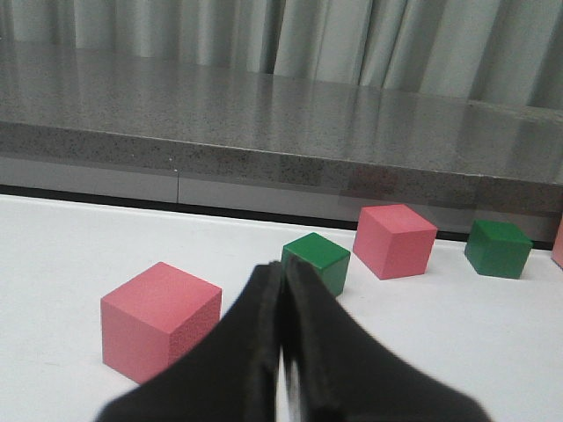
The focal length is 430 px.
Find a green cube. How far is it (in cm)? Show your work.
Location: (329, 258)
Edges: (289, 243), (345, 275)
Span in pixels = sqrt((345 - 289)^2 + (275 - 243)^2) = 64 px
Actual span ≈ 6.2 cm
Distance from the camera = focal length * actual span / span in pixels = 430 * 6.2 / 64 = 41.7 cm
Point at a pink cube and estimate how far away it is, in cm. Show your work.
Location: (164, 309)
Edges: (103, 356), (202, 280)
Span in pixels = sqrt((202 - 103)^2 + (356 - 280)^2) = 125 px
Actual span ≈ 8.8 cm
Distance from the camera = focal length * actual span / span in pixels = 430 * 8.8 / 125 = 30.3 cm
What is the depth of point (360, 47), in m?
1.081
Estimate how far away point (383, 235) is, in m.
0.459
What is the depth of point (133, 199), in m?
0.558
